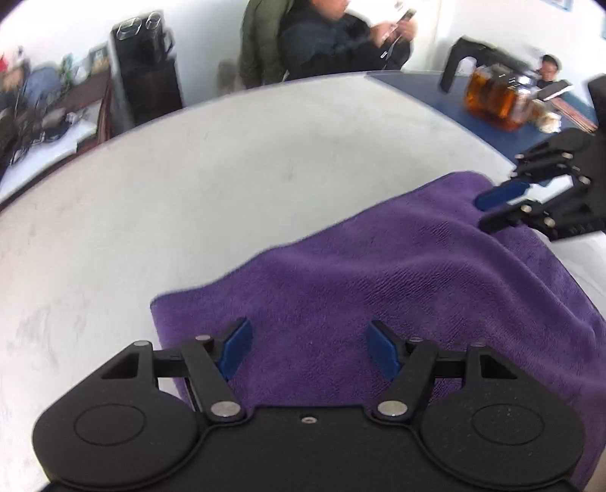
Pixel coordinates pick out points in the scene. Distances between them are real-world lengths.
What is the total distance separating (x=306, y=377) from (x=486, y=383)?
0.099 meters

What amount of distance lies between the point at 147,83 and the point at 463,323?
169.4 cm

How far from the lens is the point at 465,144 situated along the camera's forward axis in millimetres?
313

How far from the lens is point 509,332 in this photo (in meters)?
0.152

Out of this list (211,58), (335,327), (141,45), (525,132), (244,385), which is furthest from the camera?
(211,58)

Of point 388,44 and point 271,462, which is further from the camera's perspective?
point 388,44

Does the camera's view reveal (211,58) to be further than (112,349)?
Yes

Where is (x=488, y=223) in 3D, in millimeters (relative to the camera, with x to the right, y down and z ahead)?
(148, -30, 204)

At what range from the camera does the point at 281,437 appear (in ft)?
0.169

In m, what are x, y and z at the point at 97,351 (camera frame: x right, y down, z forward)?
(-0.149, 0.063, 0.149)

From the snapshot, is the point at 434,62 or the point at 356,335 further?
the point at 434,62

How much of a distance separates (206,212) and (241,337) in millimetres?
141

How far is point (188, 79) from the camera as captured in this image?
1.424 m

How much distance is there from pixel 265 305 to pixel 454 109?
44.5 centimetres

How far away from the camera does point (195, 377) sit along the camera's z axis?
72mm

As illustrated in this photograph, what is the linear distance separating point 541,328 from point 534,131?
18.78 inches

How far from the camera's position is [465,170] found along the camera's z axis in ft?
0.901

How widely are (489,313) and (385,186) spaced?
144mm

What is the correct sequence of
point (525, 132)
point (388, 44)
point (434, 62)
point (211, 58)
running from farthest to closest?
1. point (434, 62)
2. point (211, 58)
3. point (388, 44)
4. point (525, 132)

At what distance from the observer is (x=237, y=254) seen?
200 mm

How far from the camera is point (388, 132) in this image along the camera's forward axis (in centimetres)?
31.3

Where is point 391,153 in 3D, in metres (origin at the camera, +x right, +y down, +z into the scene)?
(0.086, -0.114, 0.283)

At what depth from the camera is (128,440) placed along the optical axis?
0.042m
